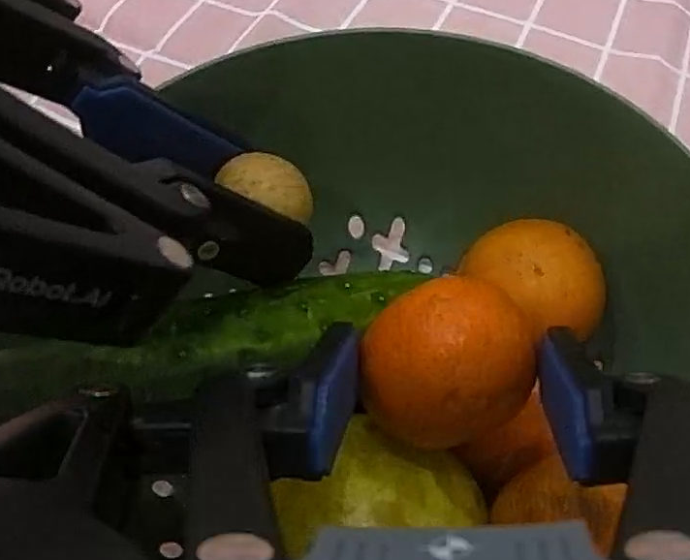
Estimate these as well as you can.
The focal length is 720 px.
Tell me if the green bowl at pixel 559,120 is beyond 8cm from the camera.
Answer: yes
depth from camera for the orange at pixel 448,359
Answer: about 13.7cm
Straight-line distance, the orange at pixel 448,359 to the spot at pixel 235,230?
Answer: about 5.5cm
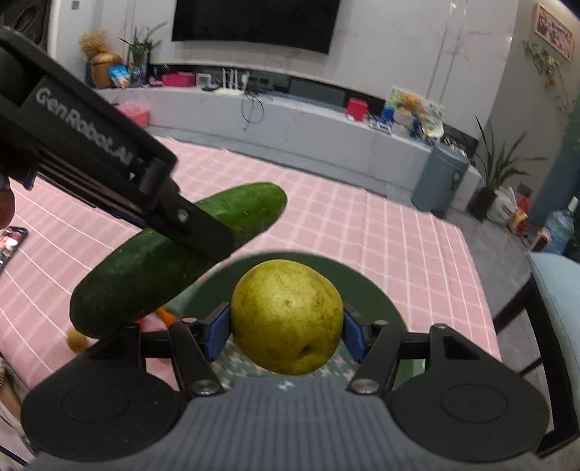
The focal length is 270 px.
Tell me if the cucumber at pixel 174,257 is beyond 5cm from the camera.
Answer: yes
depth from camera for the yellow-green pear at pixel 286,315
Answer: about 10.6cm
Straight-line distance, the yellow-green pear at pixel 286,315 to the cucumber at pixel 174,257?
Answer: about 5.8cm
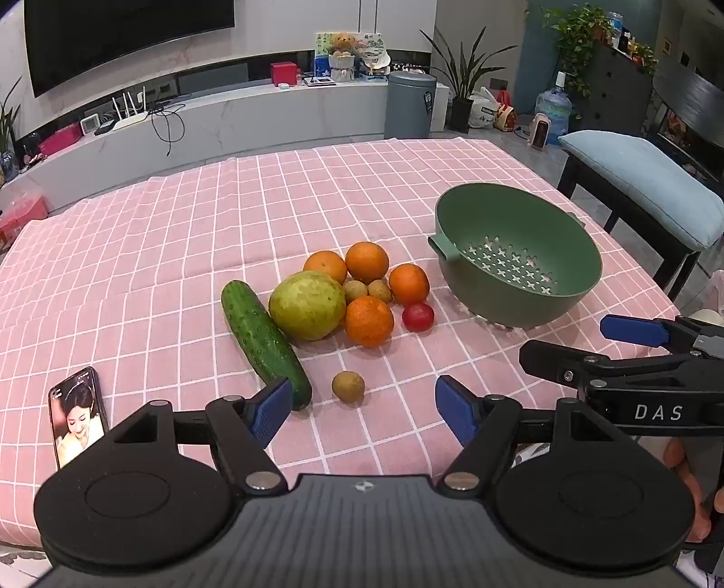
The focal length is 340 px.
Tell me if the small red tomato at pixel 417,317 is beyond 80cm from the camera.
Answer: no
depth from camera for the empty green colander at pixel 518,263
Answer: about 40.8cm
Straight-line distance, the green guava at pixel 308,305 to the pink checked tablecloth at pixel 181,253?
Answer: about 23.6cm
